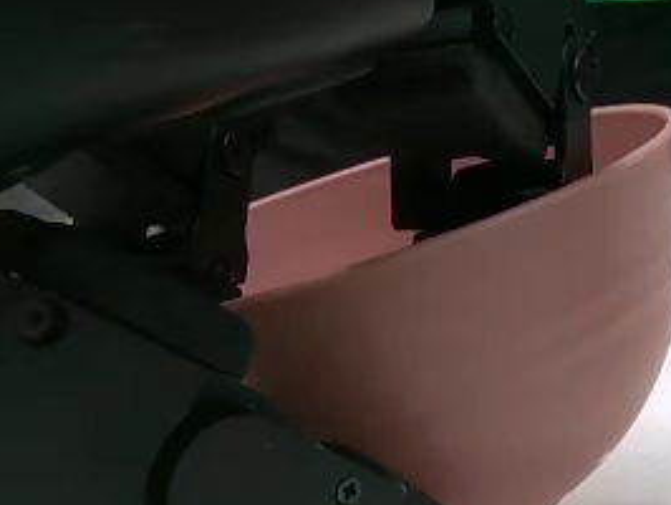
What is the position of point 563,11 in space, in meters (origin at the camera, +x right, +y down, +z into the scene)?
(0.031, -0.033, 0.134)

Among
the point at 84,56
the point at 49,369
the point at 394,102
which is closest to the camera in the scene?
the point at 84,56

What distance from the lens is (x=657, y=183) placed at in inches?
5.53

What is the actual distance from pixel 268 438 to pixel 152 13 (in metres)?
0.048

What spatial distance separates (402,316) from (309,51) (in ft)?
0.167

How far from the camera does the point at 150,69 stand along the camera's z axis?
71mm

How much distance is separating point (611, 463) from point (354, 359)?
0.468 ft

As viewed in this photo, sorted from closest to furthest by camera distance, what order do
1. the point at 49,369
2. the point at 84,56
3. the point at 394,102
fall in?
the point at 84,56 < the point at 49,369 < the point at 394,102

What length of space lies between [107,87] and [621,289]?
8.8 centimetres

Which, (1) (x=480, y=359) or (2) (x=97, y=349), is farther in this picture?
(1) (x=480, y=359)

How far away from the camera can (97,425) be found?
9.2 cm

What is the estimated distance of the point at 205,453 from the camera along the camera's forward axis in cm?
9.8

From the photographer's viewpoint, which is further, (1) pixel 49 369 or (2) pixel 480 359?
(2) pixel 480 359

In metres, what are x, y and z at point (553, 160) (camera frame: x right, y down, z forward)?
(0.030, -0.013, 0.138)

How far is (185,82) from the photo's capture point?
0.242 ft

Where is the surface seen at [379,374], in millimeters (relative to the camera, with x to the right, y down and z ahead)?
(6, 16, 128)

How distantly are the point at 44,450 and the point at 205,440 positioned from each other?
0.015 meters

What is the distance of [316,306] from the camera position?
12.5cm

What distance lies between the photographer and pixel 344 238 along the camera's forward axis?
0.747ft

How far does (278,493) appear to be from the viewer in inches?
4.08

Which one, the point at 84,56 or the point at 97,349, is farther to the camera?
the point at 97,349

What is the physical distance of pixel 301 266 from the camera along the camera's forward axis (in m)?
0.223
